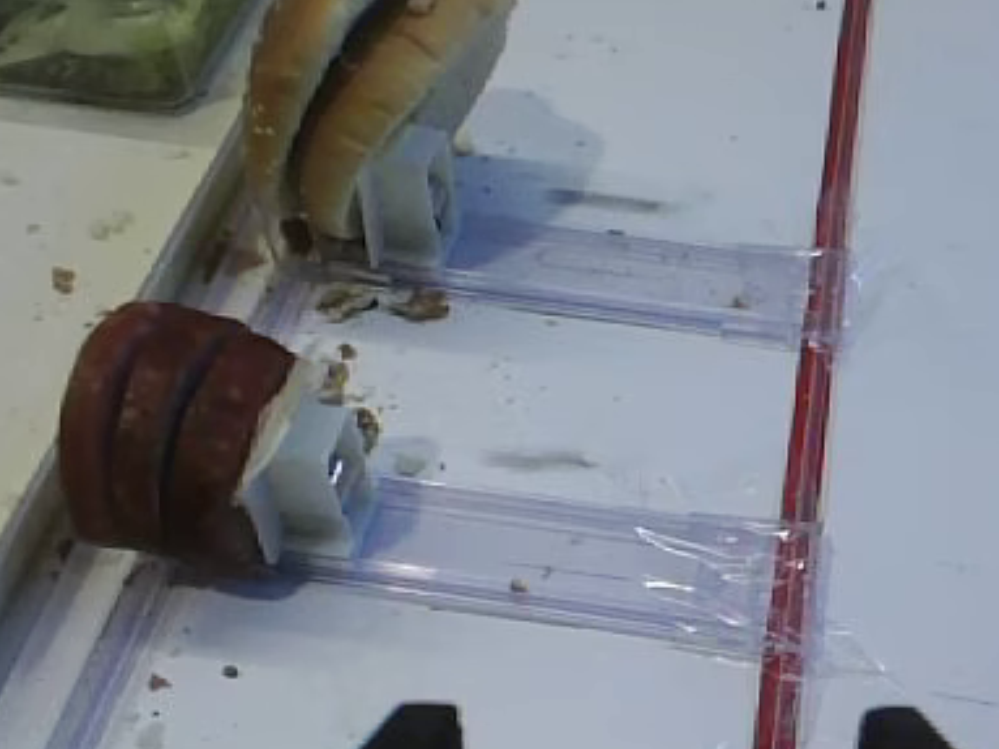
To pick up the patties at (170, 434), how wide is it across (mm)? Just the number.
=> 47
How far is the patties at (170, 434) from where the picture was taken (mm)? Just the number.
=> 293
